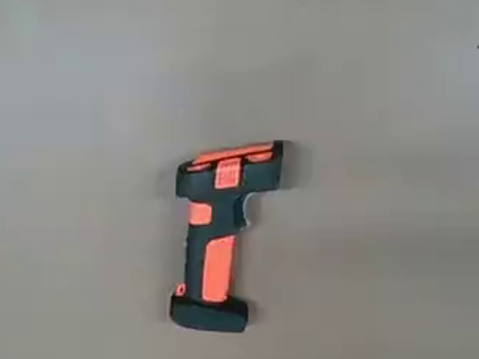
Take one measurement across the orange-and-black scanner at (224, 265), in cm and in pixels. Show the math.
True size ≈ 18.4 cm
Opposite edges: (222, 332), (230, 147)
Size in the image = √((230 - 222)² + (332 - 147)²) = 185 px
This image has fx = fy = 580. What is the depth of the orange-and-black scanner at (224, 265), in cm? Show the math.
Distance = focal length × true size / size in the image = 580 × 18.4 / 185 = 57.7 cm
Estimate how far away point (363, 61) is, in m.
0.562
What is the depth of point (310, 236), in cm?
59.0
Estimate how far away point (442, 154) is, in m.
0.571
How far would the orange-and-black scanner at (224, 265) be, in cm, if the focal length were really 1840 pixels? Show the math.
Distance = focal length × true size / size in the image = 1840 × 18.4 / 185 = 183.0 cm
